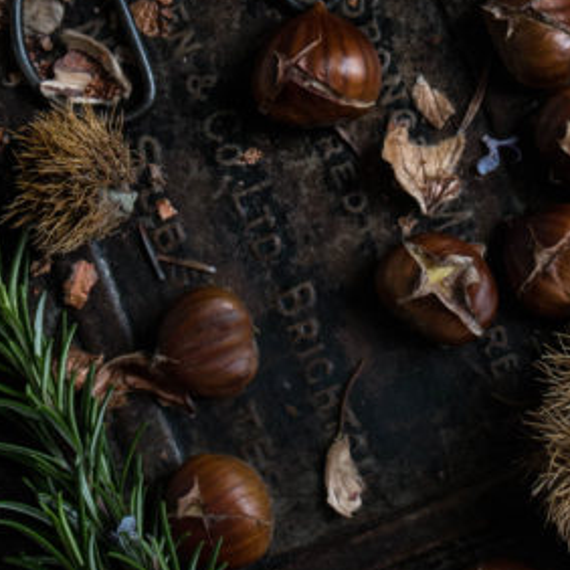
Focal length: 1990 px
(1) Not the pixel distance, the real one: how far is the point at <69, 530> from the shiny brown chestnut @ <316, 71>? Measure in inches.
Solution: ~5.0 inches
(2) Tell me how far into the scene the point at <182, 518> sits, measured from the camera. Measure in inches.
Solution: ~19.6 inches
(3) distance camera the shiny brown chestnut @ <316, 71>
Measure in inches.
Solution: ~19.5 inches
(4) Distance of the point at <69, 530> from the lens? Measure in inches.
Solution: ~18.9 inches
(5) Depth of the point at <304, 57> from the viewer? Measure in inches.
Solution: ~19.5 inches
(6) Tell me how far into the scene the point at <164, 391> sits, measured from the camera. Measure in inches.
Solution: ~20.2 inches
